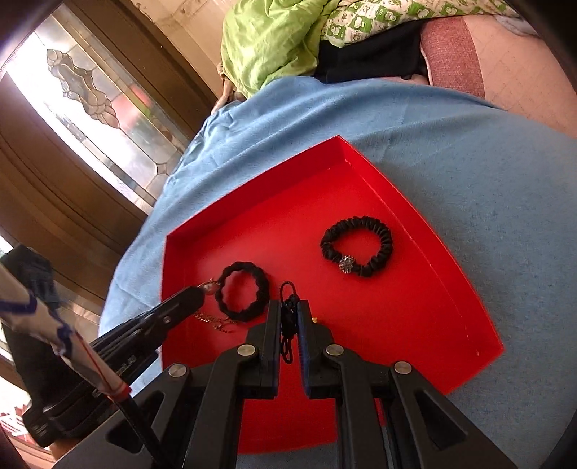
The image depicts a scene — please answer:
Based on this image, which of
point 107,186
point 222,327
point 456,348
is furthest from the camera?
point 107,186

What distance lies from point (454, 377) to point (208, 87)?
44.52 inches

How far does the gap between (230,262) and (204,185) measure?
0.545 ft

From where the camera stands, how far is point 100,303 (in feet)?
2.045

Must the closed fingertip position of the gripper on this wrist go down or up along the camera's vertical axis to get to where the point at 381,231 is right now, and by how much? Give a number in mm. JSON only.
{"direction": "up", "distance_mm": 50}

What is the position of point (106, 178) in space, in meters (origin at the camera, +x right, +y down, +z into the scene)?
(-0.641, -0.254, 0.575)

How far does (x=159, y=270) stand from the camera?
0.281 meters

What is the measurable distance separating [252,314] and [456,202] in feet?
0.664

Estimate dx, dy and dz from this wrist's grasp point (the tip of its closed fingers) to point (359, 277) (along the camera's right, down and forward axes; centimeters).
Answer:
(5.4, -1.5, 2.8)

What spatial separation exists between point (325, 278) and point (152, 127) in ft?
2.917

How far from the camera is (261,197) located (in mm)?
242

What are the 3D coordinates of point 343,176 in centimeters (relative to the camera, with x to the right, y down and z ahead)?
(6.1, -7.5, 21.5)

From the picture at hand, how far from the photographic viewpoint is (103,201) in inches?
22.88

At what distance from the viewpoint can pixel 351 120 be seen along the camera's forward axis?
262 mm

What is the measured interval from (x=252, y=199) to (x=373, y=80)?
0.314 m

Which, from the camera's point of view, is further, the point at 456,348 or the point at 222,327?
the point at 222,327

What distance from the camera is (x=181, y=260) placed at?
0.248 meters

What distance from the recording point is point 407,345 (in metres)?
0.118

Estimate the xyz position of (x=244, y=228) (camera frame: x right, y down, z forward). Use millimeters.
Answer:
(-43, -22, 238)

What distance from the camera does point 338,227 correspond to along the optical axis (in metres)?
0.179

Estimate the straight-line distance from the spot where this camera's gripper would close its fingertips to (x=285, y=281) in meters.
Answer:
0.054

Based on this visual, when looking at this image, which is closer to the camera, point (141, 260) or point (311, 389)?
point (311, 389)

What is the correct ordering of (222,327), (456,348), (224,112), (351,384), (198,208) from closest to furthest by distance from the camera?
1. (351,384)
2. (456,348)
3. (222,327)
4. (198,208)
5. (224,112)

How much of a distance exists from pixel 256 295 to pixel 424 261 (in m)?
0.134

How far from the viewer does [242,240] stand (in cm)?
23.0

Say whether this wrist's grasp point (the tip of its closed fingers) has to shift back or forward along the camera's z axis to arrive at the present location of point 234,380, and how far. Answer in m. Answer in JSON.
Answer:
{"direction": "back", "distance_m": 0.071}
